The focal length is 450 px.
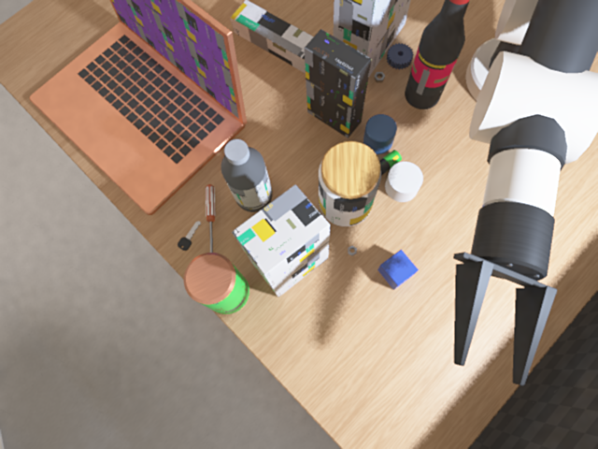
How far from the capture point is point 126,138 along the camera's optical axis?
74.9 cm

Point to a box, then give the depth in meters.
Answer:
[285, 239], 0.517 meters

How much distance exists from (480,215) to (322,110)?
0.337m

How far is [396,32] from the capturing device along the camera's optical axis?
0.783 metres

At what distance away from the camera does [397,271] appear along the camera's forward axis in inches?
24.96

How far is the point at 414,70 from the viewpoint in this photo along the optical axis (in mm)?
688

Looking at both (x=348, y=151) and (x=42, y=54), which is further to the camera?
(x=42, y=54)

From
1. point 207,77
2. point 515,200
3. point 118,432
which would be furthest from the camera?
point 118,432

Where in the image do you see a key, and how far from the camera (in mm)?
(187, 239), 700 mm

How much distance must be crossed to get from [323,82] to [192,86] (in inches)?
10.09

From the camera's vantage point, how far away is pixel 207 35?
0.600m

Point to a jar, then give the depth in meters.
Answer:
(348, 182), 0.578 meters

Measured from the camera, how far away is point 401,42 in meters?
0.795

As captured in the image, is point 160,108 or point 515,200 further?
point 160,108

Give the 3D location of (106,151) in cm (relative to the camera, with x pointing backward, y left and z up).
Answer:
(-74.4, 32.0, 12.2)

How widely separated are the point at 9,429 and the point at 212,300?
3.702 ft

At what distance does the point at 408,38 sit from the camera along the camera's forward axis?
796 mm

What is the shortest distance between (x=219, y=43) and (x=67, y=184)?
112.7cm

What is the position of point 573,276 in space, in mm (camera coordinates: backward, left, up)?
(-658, -403, -76)

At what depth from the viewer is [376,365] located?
634mm
